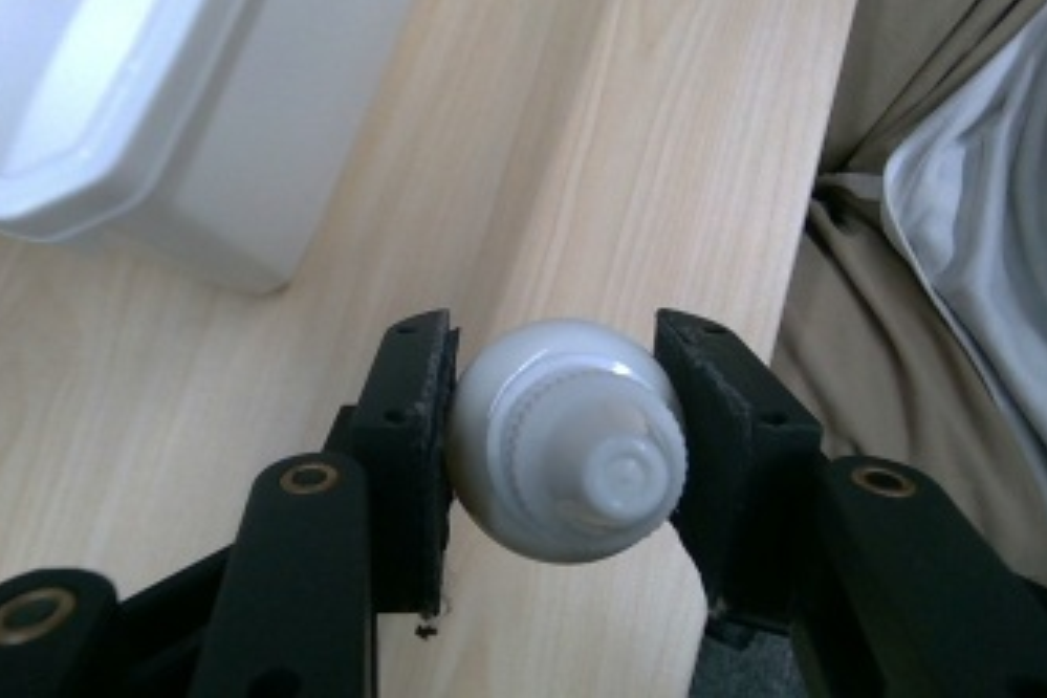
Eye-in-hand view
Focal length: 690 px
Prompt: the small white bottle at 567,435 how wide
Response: roughly 2.9 cm

